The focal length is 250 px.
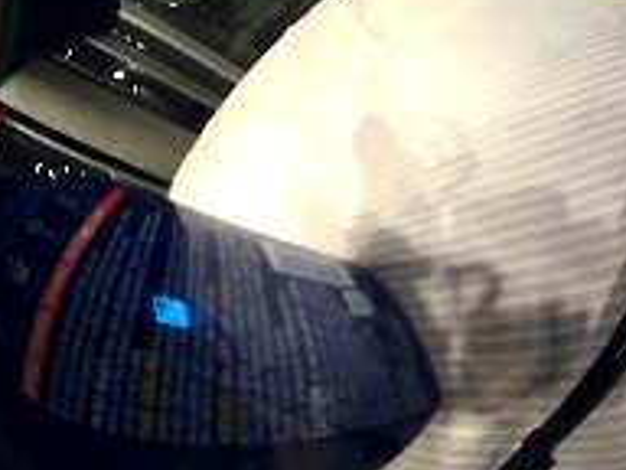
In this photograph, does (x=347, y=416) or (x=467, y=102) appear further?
(x=467, y=102)

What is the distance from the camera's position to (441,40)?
128mm

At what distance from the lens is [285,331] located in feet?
0.240

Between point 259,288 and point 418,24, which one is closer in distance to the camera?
point 259,288

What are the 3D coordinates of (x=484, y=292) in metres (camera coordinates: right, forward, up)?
(0.070, 0.089, -0.026)

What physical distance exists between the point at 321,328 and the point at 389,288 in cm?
5.4

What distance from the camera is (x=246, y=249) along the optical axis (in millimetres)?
88

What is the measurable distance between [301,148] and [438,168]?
0.138 m

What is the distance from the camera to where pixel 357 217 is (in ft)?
0.498

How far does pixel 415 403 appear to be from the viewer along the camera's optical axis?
0.262 feet

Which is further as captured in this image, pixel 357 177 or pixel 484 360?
pixel 357 177

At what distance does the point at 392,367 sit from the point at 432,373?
0.025 metres

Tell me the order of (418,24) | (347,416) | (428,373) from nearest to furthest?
(347,416) → (428,373) → (418,24)

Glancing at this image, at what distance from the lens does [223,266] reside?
0.076m

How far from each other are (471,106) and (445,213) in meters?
0.063

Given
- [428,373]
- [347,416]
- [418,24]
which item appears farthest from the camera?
[418,24]

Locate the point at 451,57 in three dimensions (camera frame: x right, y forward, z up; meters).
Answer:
(0.093, 0.120, 0.113)

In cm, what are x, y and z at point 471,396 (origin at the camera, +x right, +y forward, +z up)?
(6.3, 8.0, -6.8)

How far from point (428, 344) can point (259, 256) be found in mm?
83

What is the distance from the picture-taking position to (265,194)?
0.818 ft

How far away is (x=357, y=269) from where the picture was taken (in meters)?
0.128

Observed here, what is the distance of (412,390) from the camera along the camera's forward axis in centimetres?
8.4
